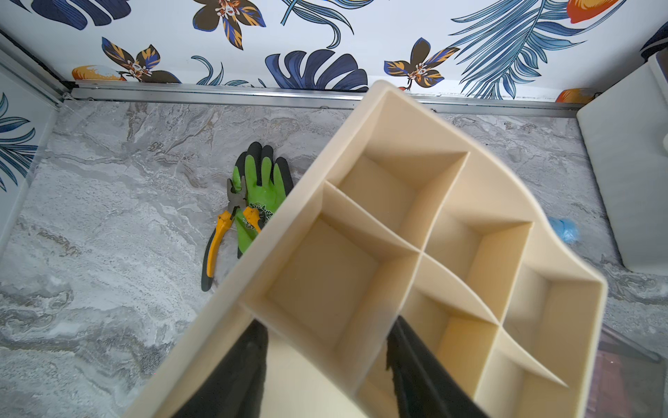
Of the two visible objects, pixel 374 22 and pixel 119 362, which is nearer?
pixel 119 362

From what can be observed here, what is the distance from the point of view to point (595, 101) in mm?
452

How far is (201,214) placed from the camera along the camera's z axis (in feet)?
1.20

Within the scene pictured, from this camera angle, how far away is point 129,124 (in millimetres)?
401

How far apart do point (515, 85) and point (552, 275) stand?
51.4cm

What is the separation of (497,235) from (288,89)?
439mm

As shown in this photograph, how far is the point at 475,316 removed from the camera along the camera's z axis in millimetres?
117

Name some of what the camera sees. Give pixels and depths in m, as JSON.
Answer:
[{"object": "green work glove", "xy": [260, 195], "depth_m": 0.368}]

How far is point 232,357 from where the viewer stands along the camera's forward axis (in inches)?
2.82

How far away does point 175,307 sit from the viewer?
323 mm

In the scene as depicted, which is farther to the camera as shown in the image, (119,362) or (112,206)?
(112,206)

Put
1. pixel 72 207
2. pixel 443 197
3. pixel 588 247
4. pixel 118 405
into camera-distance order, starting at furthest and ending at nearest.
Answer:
pixel 588 247 > pixel 72 207 > pixel 118 405 > pixel 443 197

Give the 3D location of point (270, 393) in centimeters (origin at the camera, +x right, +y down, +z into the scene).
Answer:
(-2.9, 8.9, 11.4)

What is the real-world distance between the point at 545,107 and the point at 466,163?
1.884 ft

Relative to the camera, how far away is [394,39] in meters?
0.40

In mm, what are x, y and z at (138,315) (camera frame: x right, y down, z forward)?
(-258, 149, 316)

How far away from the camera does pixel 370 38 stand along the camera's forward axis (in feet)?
1.29

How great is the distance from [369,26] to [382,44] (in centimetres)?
4.0
